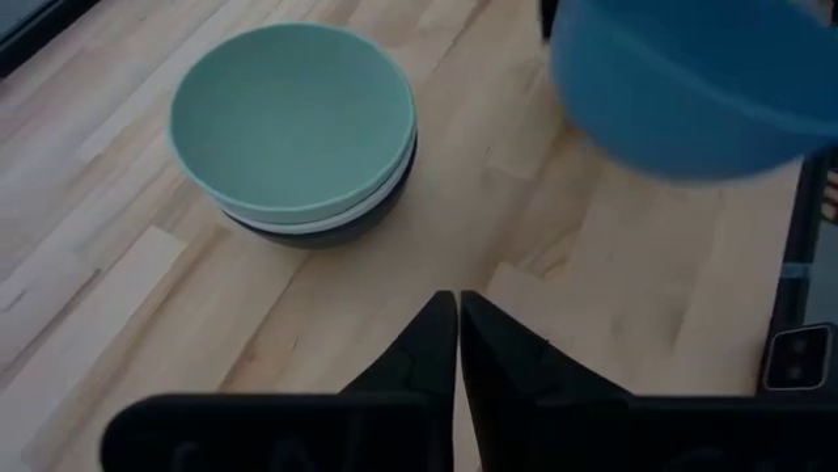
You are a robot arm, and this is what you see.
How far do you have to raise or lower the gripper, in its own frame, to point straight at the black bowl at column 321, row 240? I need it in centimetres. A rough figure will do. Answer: 4 down
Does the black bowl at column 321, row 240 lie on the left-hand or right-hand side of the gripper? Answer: left
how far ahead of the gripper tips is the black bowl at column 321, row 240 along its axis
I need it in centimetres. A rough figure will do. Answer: 16
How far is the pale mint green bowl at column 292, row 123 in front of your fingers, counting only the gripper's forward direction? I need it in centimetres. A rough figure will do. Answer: 23
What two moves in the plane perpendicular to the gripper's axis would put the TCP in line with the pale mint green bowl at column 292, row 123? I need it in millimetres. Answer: 108 left; 29 up
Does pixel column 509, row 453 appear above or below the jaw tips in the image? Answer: below
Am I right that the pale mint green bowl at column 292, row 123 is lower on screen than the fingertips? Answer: no
